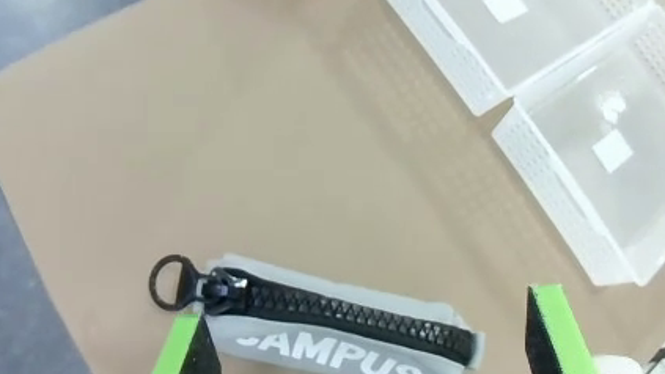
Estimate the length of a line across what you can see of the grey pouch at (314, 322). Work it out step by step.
Actual span ≈ 7.5 cm
Opposite edges: (303, 369), (324, 281)
Span in pixels = √((324 - 303)² + (369 - 281)²) = 90 px
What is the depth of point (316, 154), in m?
0.521
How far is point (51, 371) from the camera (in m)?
1.197
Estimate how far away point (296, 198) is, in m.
0.503
